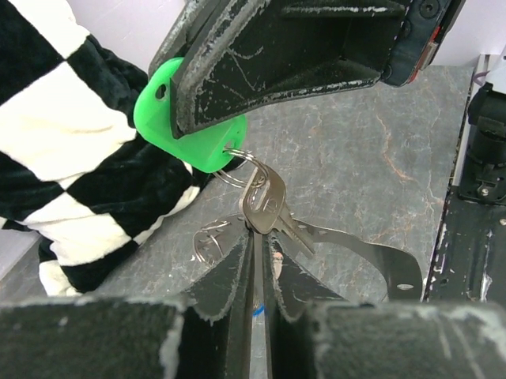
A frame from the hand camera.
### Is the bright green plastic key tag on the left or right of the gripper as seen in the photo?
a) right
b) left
b)

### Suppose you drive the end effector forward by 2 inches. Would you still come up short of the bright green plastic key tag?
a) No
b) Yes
a)

